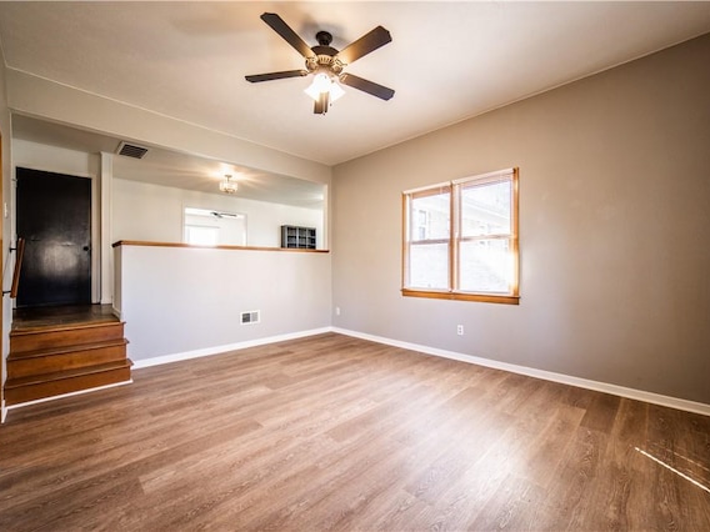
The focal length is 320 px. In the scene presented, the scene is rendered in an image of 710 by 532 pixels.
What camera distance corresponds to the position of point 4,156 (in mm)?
2706

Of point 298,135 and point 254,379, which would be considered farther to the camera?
point 298,135

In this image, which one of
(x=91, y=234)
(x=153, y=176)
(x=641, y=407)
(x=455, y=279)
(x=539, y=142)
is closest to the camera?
(x=641, y=407)

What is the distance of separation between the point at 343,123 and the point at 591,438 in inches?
147

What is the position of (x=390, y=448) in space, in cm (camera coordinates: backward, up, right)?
(-193, -111, 22)

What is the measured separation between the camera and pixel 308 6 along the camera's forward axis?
6.98 ft

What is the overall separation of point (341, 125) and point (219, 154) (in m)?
1.60

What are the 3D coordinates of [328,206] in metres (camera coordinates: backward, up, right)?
(-5.40, 1.00, -0.44)

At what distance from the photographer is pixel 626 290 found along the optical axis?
8.46 ft

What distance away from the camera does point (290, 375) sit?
324 centimetres

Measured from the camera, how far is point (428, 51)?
2.52 meters

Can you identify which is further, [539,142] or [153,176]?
[153,176]

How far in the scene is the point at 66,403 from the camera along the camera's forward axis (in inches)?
104

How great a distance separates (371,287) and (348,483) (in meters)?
3.22

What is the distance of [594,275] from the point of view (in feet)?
8.98

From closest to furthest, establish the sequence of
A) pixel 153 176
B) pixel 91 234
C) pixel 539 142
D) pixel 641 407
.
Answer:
pixel 641 407 < pixel 539 142 < pixel 91 234 < pixel 153 176

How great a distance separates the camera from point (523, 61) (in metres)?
2.60

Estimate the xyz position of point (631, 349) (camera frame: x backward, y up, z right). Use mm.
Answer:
(-2557, -694, 2314)

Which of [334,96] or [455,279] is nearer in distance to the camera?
[334,96]

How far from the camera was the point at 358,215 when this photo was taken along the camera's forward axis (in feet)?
16.3

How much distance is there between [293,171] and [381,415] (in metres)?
3.79

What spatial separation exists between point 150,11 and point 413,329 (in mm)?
3894

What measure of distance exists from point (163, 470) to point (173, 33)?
2.93 metres
